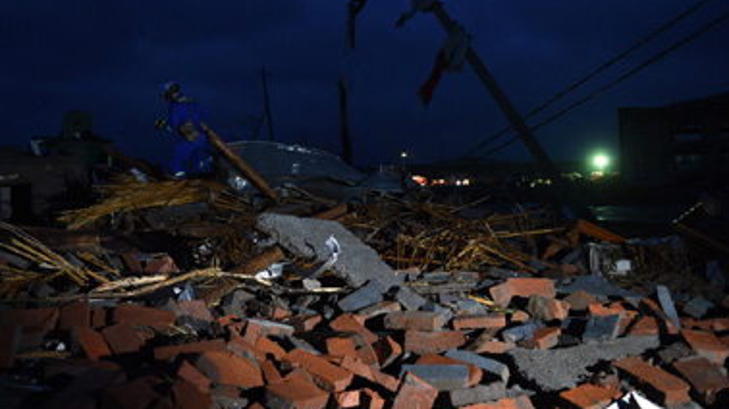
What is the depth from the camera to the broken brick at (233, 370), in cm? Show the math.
Edge pixels: (195, 364), (261, 374)
True size across the line of sight: about 31.3 cm
Size in pixels = sqrt((261 - 195)^2 + (374 - 364)^2) = 67 px
Focal length: about 490 px
Depth = focal length * true size / size in pixels = 490 * 31.3 / 67 = 228.9 cm
